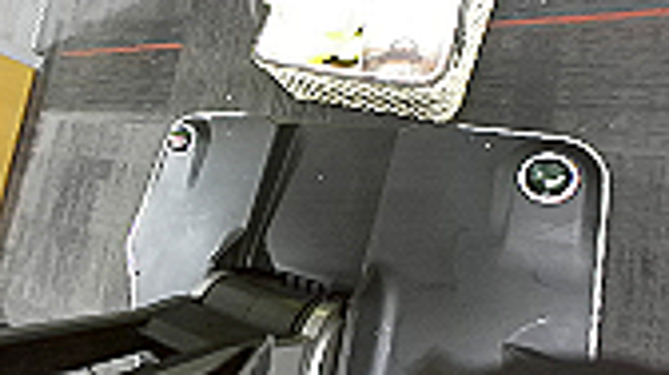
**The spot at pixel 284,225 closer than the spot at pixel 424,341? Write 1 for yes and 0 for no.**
0

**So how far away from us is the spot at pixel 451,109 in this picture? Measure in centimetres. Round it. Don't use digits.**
sixty-five centimetres

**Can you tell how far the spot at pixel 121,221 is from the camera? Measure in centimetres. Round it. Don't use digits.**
one hundred three centimetres

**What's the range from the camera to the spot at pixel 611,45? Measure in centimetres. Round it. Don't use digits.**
sixty centimetres

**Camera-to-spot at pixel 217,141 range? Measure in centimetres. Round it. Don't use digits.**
fifty-seven centimetres

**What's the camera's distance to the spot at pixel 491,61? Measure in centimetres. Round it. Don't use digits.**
sixty-seven centimetres

